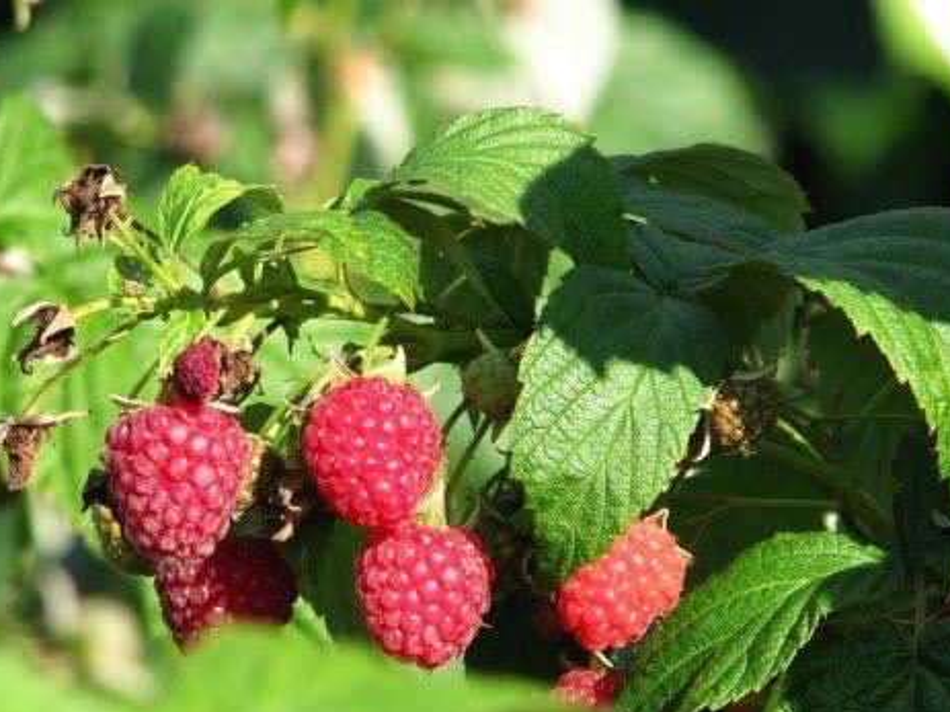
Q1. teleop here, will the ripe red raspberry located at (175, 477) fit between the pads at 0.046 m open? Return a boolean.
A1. true

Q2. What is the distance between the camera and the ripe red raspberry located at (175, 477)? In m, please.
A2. 0.52 m

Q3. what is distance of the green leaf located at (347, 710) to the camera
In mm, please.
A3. 366 mm

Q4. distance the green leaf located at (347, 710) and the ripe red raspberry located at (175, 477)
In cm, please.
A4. 16 cm

